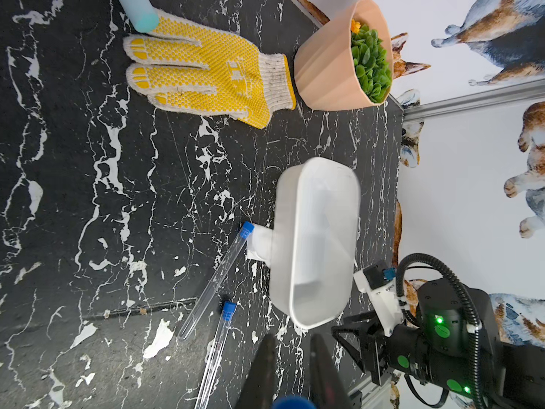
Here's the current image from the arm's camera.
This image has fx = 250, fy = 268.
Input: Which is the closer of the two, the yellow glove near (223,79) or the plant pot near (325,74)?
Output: The yellow glove
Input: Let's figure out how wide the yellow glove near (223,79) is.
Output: 4.3 in
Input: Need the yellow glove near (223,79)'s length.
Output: 9.2 in
